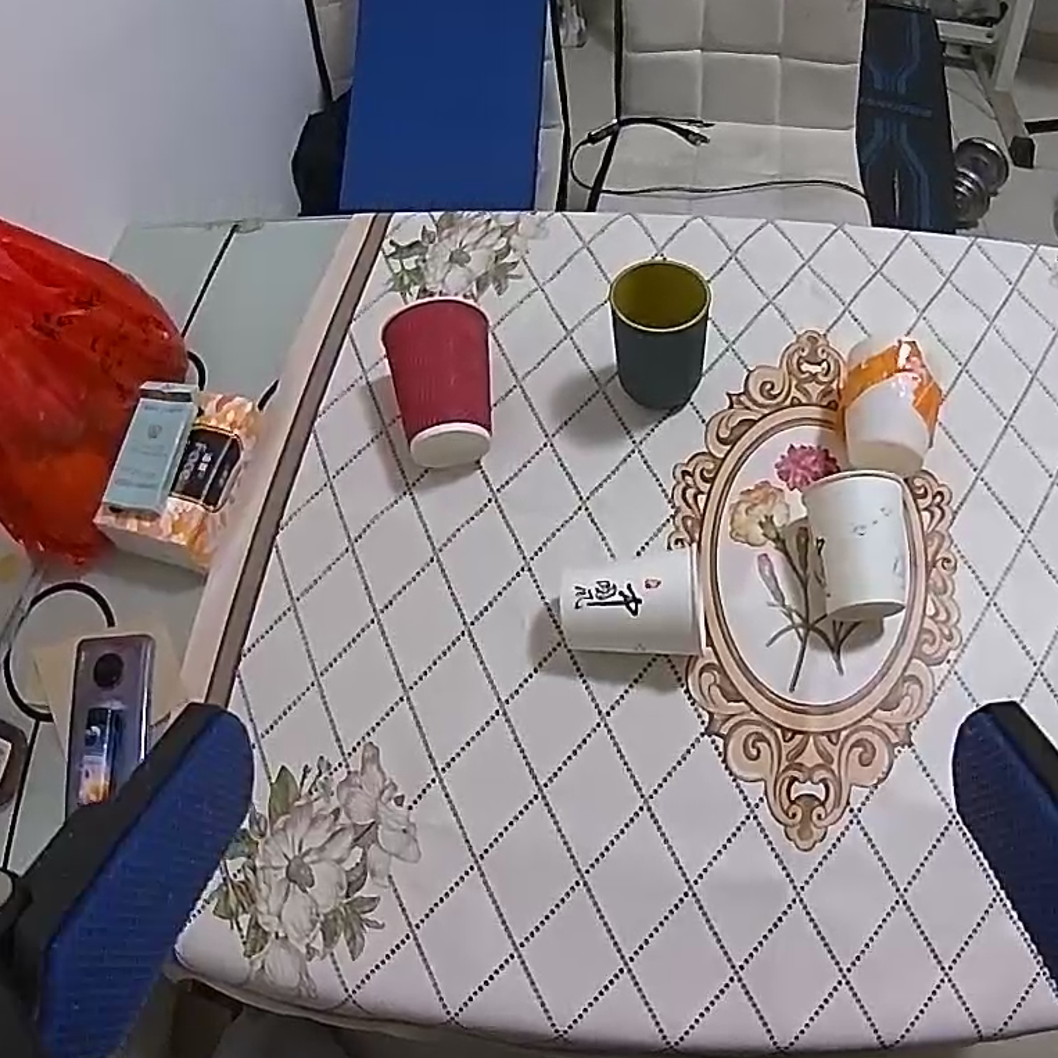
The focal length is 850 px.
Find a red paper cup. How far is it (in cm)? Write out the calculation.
Pixel: (440, 384)
Edges: (434, 297), (441, 469)
Size in the image = √((441 - 434)² + (469 - 297)²) = 172 px
Physical size ≈ 13.0 cm
Distance from the camera = focal length × physical size / size in the image = 850 × 13.0 / 172 = 64.2 cm
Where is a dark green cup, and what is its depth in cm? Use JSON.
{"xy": [659, 332], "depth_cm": 57.4}
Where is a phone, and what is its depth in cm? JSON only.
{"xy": [107, 720], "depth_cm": 52.9}
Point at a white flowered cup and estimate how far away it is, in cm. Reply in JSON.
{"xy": [856, 544], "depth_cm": 53.2}
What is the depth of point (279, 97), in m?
1.160
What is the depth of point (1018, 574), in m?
0.572
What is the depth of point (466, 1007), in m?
0.439
